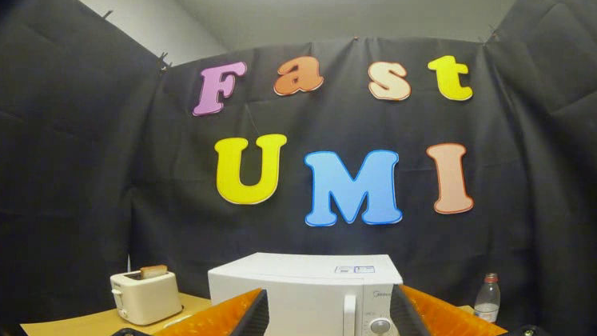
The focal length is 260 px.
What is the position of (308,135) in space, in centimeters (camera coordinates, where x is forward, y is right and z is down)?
(100.9, 3.8, -14.5)

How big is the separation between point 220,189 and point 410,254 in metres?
0.76

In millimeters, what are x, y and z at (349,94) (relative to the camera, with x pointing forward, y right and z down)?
(1032, 204, -350)

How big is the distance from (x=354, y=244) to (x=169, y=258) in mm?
771

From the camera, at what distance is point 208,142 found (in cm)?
110.5

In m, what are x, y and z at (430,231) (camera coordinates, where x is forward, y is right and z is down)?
(0.785, 0.446, 0.245)

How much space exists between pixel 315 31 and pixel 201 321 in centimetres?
283.6

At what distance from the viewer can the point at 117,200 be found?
0.97 metres

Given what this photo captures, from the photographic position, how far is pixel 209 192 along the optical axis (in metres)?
1.02

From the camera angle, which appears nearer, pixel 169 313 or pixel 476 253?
pixel 169 313

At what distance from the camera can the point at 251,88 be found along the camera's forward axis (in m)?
1.16

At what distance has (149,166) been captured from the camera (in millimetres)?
1110

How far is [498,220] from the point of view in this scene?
710mm

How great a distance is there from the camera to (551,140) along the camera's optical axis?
603mm

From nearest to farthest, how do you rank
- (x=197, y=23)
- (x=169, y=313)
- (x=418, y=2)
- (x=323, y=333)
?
(x=323, y=333) → (x=169, y=313) → (x=418, y=2) → (x=197, y=23)

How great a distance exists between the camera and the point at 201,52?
231.3 centimetres

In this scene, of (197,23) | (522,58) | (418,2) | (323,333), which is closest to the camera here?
(323,333)

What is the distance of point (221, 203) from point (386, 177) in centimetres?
63.7

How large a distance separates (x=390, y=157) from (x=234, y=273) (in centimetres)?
69.2

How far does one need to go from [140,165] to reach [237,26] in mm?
2104

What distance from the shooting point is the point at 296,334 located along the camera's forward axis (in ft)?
1.36

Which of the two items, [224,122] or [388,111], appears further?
[224,122]
